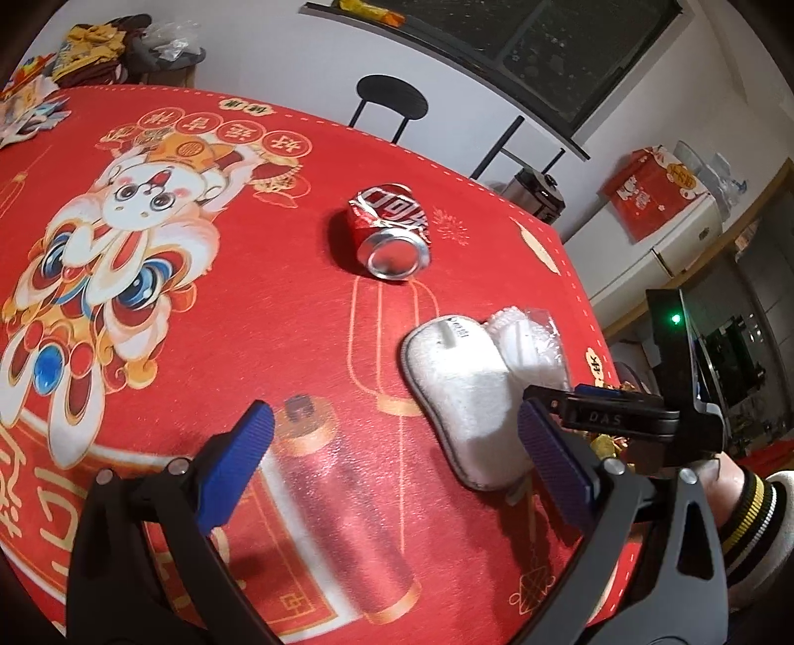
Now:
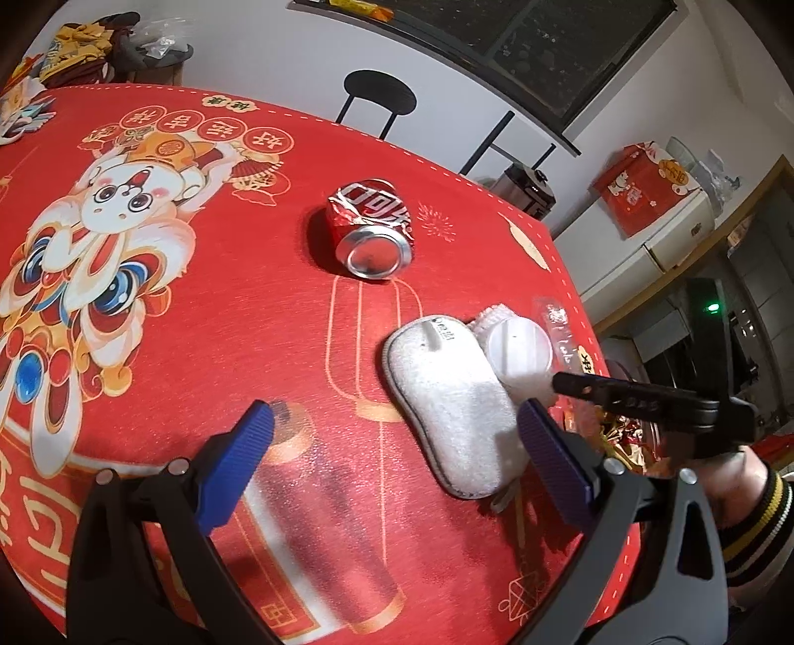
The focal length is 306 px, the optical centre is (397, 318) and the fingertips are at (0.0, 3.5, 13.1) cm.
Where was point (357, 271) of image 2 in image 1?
[377, 271]
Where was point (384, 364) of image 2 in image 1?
[403, 361]
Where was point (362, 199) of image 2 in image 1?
[381, 202]
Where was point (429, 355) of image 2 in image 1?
[444, 352]
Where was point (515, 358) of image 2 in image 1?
[527, 357]
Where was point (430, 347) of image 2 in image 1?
[446, 345]
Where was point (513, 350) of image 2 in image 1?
[526, 349]
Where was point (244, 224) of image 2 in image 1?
[266, 225]
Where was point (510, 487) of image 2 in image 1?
[524, 481]
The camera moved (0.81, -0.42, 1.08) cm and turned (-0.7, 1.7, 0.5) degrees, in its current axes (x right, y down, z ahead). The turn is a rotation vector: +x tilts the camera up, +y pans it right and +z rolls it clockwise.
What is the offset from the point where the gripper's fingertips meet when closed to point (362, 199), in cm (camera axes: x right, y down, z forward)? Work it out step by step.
Match in image 1: (381, 202)
Lens distortion: small
Without the rotation = (381, 202) rotated by (0.7, -1.7, -0.5) degrees = (371, 198)
Disparity in x = 371 − 362 = 9 px, too small to triangulate
Depth by eye ≈ 28.2 cm
Right of the camera ≈ -3.4 cm
Down from the camera ≈ -11.7 cm
Offset = (right, down, depth) − fingertips = (-3.4, -11.7, 28.2) − (0.0, 3.5, 13.1) = (-3.4, -15.2, 15.1) cm
Between the fingers? no
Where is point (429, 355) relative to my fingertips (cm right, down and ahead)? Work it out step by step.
Match in image 1: (444, 352)
Lens distortion: small
Without the rotation = (444, 352) rotated by (0.7, -1.7, -0.5) degrees = (435, 348)
Disparity in y = 348 − 355 = -7 px, too small to triangulate
Depth by eye ≈ 23.4 cm
Right of the camera = (x − centre x) × depth / focal length = (429 − 397) × 23.4 / 306 = 2.4 cm
Down from the camera = (y − centre y) × depth / focal length = (355 − 318) × 23.4 / 306 = 2.8 cm
Offset = (right, down, depth) − fingertips = (2.4, 2.8, 23.4) − (0.0, 3.5, 13.1) = (2.4, -0.7, 10.3) cm
Between the fingers? no
